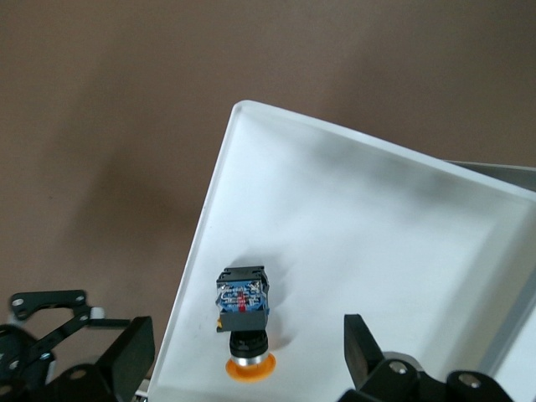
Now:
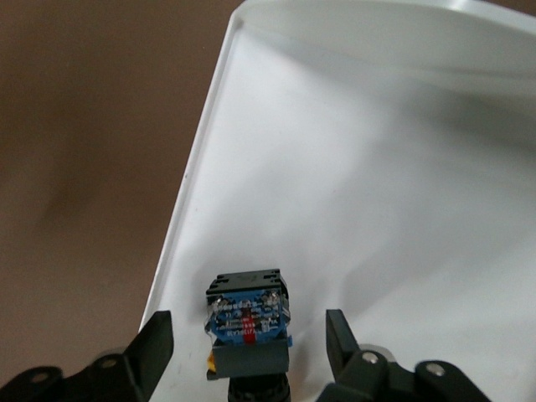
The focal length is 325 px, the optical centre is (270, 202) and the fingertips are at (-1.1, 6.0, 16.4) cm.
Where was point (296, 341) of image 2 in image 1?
[274, 311]
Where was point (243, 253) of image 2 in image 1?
[241, 254]
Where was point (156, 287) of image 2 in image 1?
[185, 274]
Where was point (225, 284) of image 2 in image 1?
[228, 276]
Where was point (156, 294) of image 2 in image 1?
[185, 278]
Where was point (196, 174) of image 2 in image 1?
[211, 205]
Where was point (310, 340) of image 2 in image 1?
[282, 311]
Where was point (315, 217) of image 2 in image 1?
[288, 234]
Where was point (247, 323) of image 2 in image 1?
[240, 300]
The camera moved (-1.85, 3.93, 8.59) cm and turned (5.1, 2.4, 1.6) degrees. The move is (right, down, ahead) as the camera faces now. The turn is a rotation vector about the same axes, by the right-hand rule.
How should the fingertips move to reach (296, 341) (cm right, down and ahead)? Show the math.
In image 1: (274, 311)
Lens distortion: small
Without the rotation = (274, 311) rotated by (-5.1, -2.4, -1.6) degrees = (264, 344)
Parallax in x = 264 - 296 = -32 px
Pixels from centre = 264 - 270 = -6 px
Depth = (focal length * move right - pixels from centre * move ahead) / parallax = (325 * (-1.85) - (-6) * 8.59) / (-32) = (-601.25 - (-51.54)) / (-32) = -549.71 / (-32) = 17.2 cm
Right of the camera = (x - centre x) * depth / focal length = (296 - 270) * 17.2 / 325 = 1.4 cm
Down from the camera = (y - centre y) * depth / focal length = (341 - 202) * 17.2 / 325 = 7.4 cm
From the fingertips = (right, down, depth) - fingertips = (1.4, 7.4, 17.2) - (-1.1, 6.0, 16.4) = (2.5, 1.4, 0.8) cm
Between the fingers? maybe
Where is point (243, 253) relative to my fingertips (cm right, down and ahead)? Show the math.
In image 1: (241, 254)
Lens distortion: small
Without the rotation = (241, 254) rotated by (-5.1, -2.4, -1.6) degrees = (228, 286)
Parallax in y = 286 - 253 = 33 px
Pixels from centre = 286 - 202 = 84 px
Depth = (focal length * move down - pixels from centre * move ahead) / parallax = (325 * 3.93 - 84 * 8.59) / 33 = (1277.25 - 721.56) / 33 = 555.69 / 33 = 16.8 cm
Right of the camera = (x - centre x) * depth / focal length = (243 - 270) * 16.8 / 325 = -1.4 cm
Down from the camera = (y - centre y) * depth / focal length = (253 - 202) * 16.8 / 325 = 2.6 cm
From the fingertips = (right, down, depth) - fingertips = (-1.4, 2.6, 16.8) - (-1.1, 6.0, 16.4) = (-0.3, -3.4, 0.4) cm
Between the fingers? no
